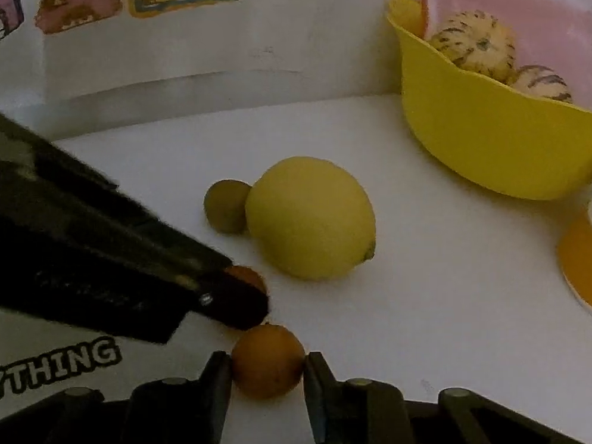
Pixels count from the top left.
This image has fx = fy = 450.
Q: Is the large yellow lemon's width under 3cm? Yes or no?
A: No
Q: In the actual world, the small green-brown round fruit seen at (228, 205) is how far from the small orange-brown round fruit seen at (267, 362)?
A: approx 9.9cm
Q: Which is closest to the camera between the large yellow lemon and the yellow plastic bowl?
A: It's the large yellow lemon.
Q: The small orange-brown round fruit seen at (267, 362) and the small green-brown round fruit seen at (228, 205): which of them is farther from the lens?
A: the small green-brown round fruit
